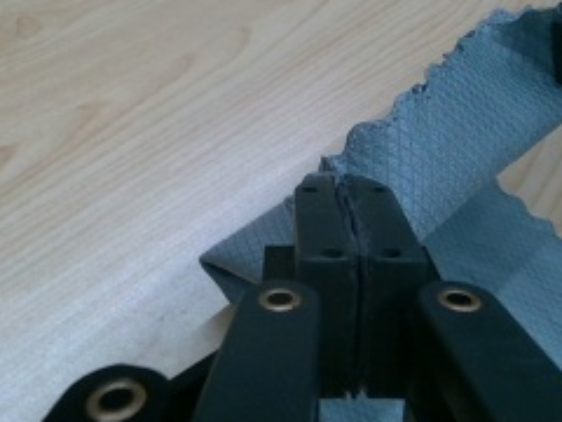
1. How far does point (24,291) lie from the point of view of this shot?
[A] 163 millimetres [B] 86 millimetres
[A] 163 millimetres
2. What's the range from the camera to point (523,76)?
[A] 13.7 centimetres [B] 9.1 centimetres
[A] 13.7 centimetres
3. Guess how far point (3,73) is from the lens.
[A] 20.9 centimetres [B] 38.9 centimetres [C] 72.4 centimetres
[A] 20.9 centimetres
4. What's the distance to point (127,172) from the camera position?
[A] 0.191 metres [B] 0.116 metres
[A] 0.191 metres
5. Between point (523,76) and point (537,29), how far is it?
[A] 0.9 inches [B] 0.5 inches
[B] 0.5 inches
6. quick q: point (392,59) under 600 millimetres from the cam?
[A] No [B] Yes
[B] Yes
